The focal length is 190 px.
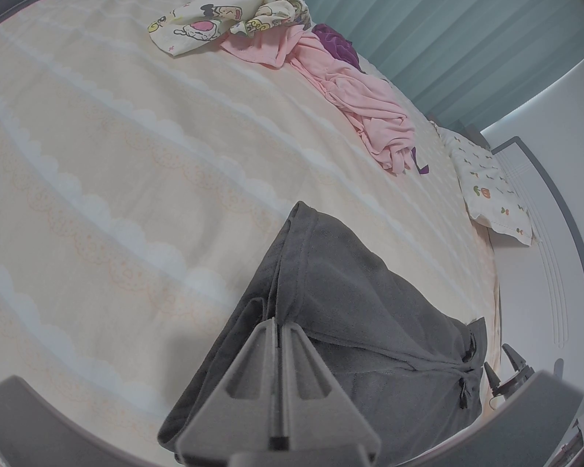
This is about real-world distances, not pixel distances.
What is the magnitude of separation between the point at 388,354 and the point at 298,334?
11.9cm

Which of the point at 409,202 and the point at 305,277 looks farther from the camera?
the point at 409,202

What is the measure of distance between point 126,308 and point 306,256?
112 mm

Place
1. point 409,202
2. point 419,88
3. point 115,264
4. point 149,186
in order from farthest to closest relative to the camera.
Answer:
point 419,88
point 409,202
point 149,186
point 115,264

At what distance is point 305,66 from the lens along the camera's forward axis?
0.843ft

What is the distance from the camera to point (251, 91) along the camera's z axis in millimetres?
179

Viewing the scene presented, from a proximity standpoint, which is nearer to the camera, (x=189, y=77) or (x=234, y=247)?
(x=234, y=247)

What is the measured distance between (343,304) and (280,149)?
0.469 feet

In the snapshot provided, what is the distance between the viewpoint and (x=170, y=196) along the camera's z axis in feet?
0.351

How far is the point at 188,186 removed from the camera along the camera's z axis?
4.52 inches

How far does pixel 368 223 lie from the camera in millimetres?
199

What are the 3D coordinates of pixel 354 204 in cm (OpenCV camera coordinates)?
(6.6, -3.1, 19.7)

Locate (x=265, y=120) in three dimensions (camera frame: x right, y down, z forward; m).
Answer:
(-0.025, -0.114, 0.172)

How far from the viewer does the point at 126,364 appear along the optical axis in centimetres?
6.7

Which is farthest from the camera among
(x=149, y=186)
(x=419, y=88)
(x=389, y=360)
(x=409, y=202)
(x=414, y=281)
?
(x=419, y=88)

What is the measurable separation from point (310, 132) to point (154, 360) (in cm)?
24.3

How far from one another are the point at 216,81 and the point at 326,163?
0.496 feet

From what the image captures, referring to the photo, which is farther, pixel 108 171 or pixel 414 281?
pixel 414 281

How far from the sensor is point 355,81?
238mm

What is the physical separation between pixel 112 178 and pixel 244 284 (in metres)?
0.113

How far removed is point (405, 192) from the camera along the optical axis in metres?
0.281

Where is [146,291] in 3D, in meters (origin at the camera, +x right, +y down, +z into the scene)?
(-0.080, 0.033, 0.086)

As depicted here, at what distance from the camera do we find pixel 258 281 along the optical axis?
11.6 centimetres
